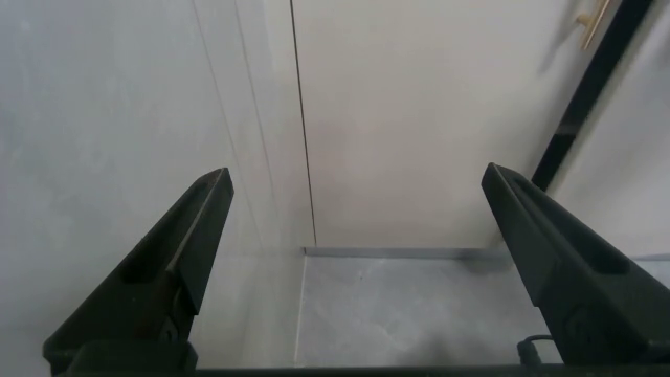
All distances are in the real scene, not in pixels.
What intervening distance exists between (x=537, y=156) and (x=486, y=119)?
0.460 ft

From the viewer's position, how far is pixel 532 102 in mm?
545

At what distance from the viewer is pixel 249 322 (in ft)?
1.485

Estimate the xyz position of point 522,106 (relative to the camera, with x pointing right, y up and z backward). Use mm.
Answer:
(305, 140, -550)

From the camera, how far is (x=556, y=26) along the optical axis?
1.521 ft

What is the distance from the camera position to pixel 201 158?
310 millimetres

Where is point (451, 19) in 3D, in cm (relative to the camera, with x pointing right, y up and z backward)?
(15.9, 23.5, -46.0)

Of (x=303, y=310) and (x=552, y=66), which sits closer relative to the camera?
(x=552, y=66)

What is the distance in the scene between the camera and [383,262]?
90.0 cm

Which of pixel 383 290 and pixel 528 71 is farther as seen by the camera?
pixel 383 290

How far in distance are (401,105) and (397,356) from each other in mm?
539

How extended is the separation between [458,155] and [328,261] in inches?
17.46

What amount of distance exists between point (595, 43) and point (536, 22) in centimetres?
9.6

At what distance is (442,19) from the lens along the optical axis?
0.461 metres

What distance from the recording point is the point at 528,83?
1.713ft

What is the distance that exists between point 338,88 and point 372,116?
76mm

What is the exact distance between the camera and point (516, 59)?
497 millimetres

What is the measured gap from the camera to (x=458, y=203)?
711 mm

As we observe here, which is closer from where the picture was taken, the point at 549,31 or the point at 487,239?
the point at 549,31

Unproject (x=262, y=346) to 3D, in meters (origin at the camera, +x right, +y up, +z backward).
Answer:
(-0.106, -0.225, -0.502)

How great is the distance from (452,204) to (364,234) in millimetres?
204
